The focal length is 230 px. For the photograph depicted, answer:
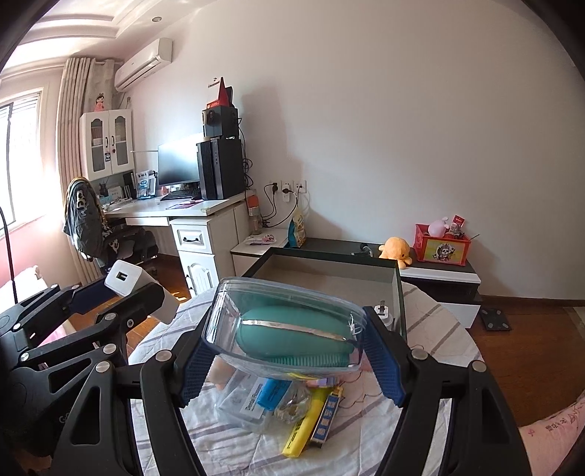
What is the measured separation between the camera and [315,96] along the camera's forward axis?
1.233m

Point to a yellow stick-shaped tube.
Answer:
(304, 423)

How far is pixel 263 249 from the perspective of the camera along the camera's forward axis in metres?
1.306

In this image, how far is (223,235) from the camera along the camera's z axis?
1.260 m

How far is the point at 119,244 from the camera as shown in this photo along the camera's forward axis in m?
1.401

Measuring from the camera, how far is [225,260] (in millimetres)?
1299

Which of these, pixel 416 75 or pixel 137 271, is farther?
pixel 416 75

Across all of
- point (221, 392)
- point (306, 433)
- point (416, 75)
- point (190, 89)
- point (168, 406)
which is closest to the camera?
point (168, 406)

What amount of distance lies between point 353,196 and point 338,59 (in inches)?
36.16

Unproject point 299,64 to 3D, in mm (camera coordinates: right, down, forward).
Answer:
(49, -1138, 1179)

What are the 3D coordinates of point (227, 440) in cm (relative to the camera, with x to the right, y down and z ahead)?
(-6.9, 21.6, 16.5)

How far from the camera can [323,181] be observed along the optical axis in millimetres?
1408

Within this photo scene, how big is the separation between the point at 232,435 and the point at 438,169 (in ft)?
4.928

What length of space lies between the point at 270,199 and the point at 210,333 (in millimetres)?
1488

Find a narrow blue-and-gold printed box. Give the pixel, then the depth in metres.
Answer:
(326, 420), 0.181 metres

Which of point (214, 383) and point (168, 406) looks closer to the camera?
point (168, 406)

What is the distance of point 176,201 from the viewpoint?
1445 millimetres

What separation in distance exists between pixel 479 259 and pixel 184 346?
5.749ft

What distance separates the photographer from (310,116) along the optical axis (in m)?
1.290
